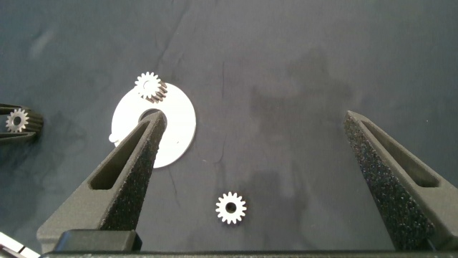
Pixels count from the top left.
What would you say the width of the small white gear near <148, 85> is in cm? 4.7
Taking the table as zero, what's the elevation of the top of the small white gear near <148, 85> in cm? 3.7
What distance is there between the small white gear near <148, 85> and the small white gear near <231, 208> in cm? 21.7
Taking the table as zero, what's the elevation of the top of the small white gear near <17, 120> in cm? 2.5
